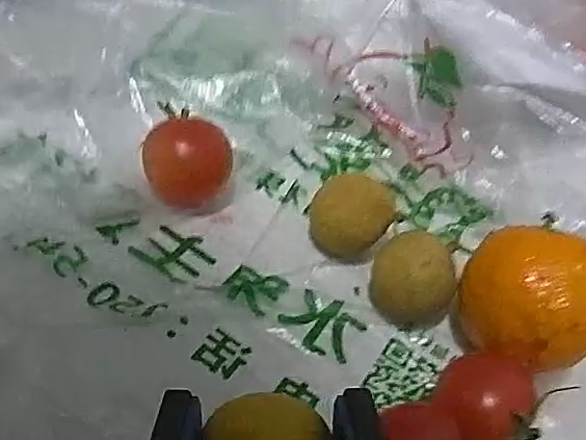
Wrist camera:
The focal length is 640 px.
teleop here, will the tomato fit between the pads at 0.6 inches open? no
